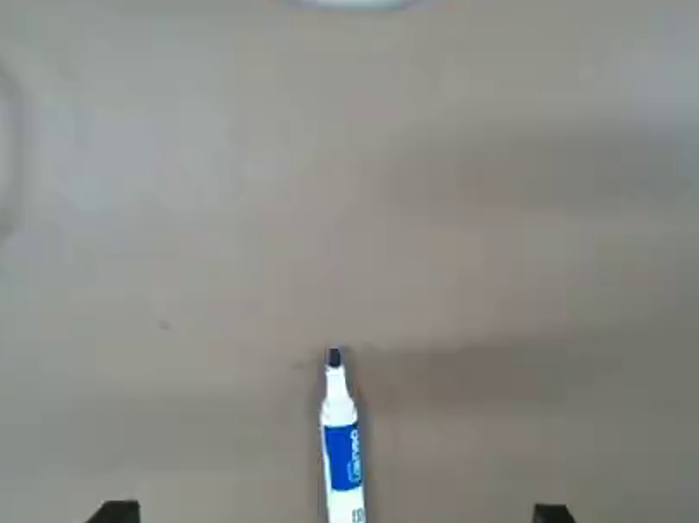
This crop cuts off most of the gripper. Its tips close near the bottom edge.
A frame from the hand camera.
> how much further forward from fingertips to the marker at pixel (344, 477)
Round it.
around 11 centimeters
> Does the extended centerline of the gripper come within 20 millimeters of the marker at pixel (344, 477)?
no
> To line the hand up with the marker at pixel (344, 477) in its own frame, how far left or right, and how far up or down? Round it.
left by 1 centimeter / down by 4 centimeters
